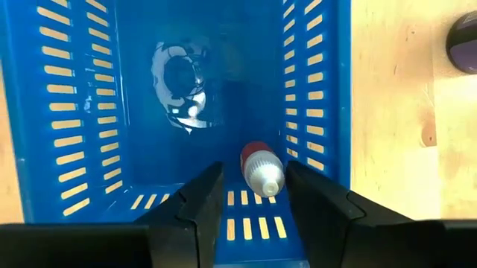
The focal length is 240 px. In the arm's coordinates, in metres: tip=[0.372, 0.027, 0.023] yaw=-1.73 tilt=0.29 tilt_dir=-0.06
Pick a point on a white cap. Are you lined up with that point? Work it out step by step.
White cap: pixel (260, 170)
Spot straight below the gripper: (260, 173)
Gap right in the picture ≈ -0.001 m
Gap up in the picture ≈ 0.004 m
Picture right, in the arm's axes = (cos(yaw), sin(yaw)) = (cos(-1.73), sin(-1.73)) = (-0.159, -0.987)
Picture up, in the arm's axes = (-sin(yaw), cos(yaw)) = (0.987, -0.159)
Move = gap right × picture right + gap up × picture up = -0.001 × (-0.159, -0.987) + 0.004 × (0.987, -0.159) = (0.004, 0.000) m
Goal = tip + move = (0.372, 0.027) + (0.004, 0.000) = (0.376, 0.027) m
Length of the move = √(0.004² + 0.000²) = 0.004 m
Lined up (within 0.02 m)? 0.004 < 0.02, so yes
